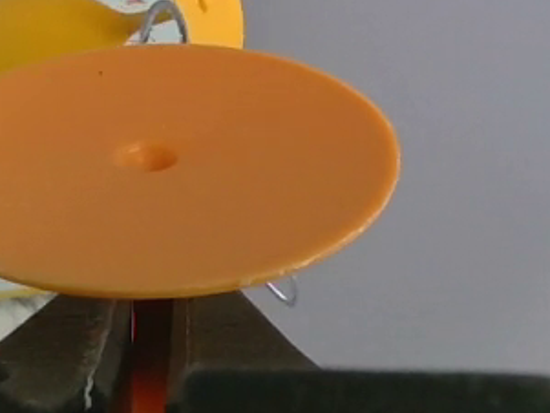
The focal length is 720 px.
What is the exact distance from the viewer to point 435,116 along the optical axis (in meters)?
0.79

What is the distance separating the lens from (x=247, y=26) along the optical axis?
0.86 m

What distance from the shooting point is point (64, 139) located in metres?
0.11

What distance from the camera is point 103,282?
0.08m

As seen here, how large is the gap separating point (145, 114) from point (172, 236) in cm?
3.4

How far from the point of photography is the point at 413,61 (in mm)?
805

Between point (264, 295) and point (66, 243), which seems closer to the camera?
point (66, 243)

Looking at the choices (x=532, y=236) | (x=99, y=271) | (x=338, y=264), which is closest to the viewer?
(x=99, y=271)

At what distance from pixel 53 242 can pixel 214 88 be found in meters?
0.05

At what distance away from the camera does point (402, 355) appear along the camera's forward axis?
784mm

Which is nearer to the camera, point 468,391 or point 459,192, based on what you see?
point 468,391

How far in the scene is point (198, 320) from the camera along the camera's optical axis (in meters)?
0.09

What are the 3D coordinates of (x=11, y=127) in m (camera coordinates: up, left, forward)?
(0.013, 0.042, 0.110)

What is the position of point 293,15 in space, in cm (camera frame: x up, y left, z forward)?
(22.8, -2.1, 84.7)

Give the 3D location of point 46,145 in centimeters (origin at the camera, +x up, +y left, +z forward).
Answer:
(0.9, 3.5, 10.7)

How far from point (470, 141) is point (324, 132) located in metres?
0.70

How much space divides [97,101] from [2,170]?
0.97 inches

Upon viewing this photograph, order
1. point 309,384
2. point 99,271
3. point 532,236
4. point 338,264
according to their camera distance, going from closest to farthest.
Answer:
point 309,384 < point 99,271 < point 532,236 < point 338,264

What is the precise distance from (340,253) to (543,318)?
0.21m

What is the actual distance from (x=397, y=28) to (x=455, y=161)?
6.47 inches

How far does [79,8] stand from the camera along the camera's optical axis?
380 millimetres

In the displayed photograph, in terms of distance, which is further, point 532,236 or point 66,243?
point 532,236

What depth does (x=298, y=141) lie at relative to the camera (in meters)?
0.11
